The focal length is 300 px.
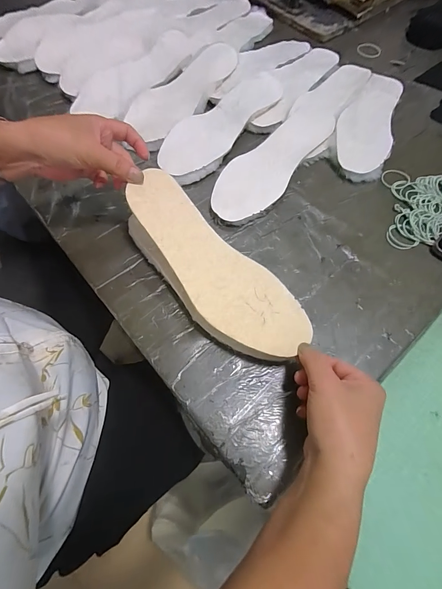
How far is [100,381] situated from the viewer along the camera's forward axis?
1.326 ft

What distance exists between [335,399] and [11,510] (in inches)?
8.96

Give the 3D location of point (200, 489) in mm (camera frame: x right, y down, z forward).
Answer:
(-53, 489, 758)

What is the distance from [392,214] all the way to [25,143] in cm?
46.3

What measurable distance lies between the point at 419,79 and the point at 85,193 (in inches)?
26.05

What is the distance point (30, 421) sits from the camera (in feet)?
0.703

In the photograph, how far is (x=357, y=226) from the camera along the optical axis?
0.424 m

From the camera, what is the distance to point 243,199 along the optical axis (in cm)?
41.8

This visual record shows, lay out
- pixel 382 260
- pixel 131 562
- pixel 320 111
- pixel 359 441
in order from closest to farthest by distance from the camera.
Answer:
pixel 359 441, pixel 382 260, pixel 320 111, pixel 131 562

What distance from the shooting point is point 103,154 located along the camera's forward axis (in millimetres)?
323

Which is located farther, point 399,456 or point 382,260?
point 382,260

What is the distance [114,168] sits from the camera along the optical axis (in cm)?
33.1

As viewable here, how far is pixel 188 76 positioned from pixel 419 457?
0.669 metres

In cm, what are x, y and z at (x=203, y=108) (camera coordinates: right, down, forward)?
(-2.9, -31.5, 51.1)

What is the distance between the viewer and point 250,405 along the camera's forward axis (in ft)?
1.045

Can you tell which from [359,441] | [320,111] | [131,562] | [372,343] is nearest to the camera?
[359,441]

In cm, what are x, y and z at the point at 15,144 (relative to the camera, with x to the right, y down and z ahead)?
(-20.1, -14.7, 29.5)

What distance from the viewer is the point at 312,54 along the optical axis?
0.587 m

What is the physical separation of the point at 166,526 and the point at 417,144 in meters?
0.963

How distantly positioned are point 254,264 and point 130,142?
0.212 meters

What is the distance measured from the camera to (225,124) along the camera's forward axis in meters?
0.473

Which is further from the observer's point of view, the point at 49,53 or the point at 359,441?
the point at 49,53

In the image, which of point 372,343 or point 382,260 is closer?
point 372,343
